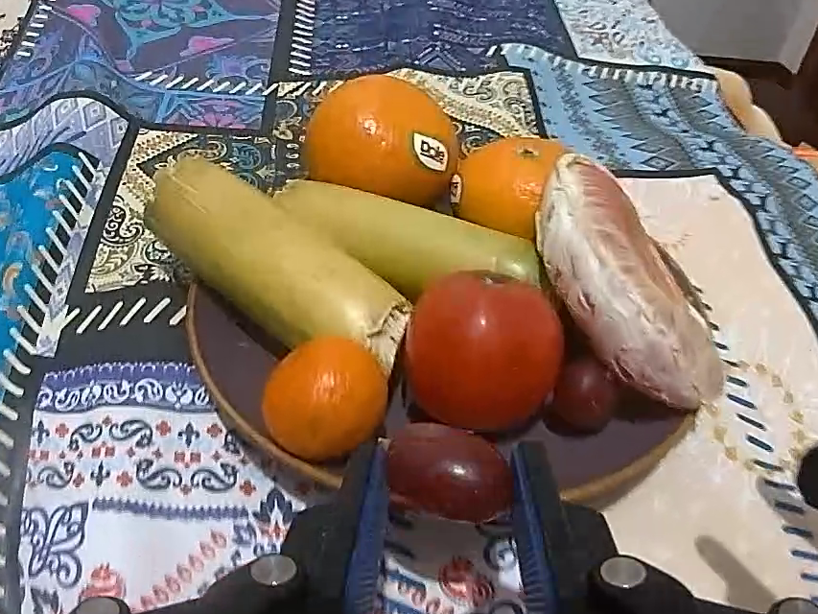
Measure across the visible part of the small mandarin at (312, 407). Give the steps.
Physical size ≈ 3.4 cm
Endpoints: (272, 438), (376, 359)
Apparent size = √((376 - 272)² + (438 - 359)²) = 131 px
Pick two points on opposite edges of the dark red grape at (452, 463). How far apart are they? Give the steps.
Physical size ≈ 1.8 cm
Endpoints: (439, 516), (461, 430)
Apparent size = √((461 - 439)² + (516 - 430)²) = 89 px
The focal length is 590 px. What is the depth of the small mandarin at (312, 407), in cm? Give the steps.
Depth = focal length · physical size / apparent size = 590 · 3.4 / 131 = 15.3 cm
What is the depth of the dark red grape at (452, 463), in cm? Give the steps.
Depth = focal length · physical size / apparent size = 590 · 1.8 / 89 = 11.9 cm
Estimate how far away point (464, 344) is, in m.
0.157
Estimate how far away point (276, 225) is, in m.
0.186
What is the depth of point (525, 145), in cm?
23.8
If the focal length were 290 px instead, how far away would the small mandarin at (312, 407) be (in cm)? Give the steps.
Depth = focal length · physical size / apparent size = 290 · 3.4 / 131 = 7.5 cm
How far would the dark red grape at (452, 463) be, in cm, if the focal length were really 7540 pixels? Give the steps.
Depth = focal length · physical size / apparent size = 7540 · 1.8 / 89 = 152.5 cm
